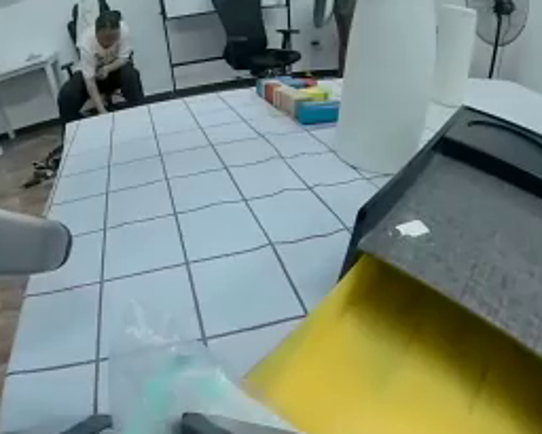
**Question:** camera to the surface at x=193, y=43 distance pls
Use cm. Round it.
**Answer:** about 290 centimeters

**Question:** Depth estimate for the surface at x=157, y=117, please. Use cm. Round it.
**Answer:** about 51 centimeters

**Question:** The surface at x=172, y=134 is how far from the camera (cm)? Round it.
**Answer:** about 44 centimeters

**Question:** Would you say the surface at x=409, y=392 is behind the surface at x=303, y=47, depth-wise, from the camera's view? (Y/N)
**Answer:** N

**Question:** Estimate the true distance between the surface at x=168, y=276 and the surface at x=193, y=43. Use cm. Round it.
**Answer:** about 324 centimeters

